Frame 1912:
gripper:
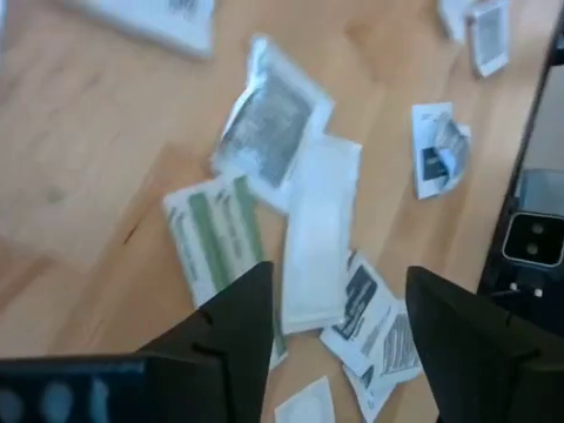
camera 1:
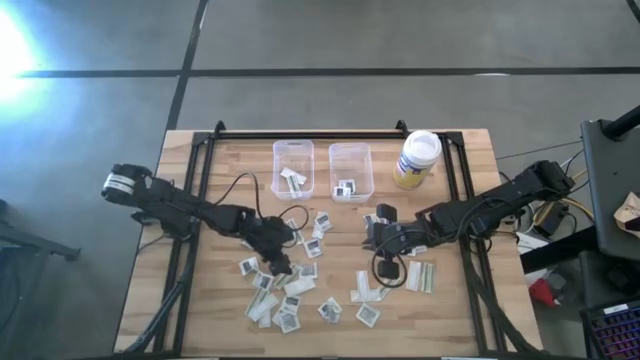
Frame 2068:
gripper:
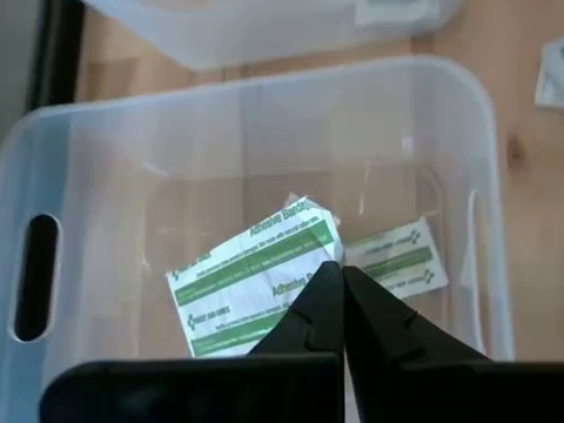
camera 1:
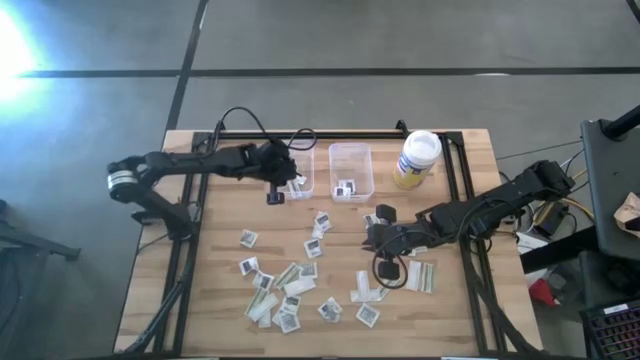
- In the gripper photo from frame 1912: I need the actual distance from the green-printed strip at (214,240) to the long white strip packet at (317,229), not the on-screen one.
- 5.3 centimetres
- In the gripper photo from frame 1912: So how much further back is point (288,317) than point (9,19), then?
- 6.5 centimetres
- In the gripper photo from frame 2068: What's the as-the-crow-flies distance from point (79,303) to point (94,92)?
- 14.4 centimetres
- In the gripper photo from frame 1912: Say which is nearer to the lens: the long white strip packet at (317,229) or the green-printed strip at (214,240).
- the green-printed strip
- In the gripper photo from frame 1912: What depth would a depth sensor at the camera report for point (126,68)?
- 12.2 centimetres
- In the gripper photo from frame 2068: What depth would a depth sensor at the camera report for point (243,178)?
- 22.4 centimetres
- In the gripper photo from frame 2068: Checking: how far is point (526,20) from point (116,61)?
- 25.5 centimetres
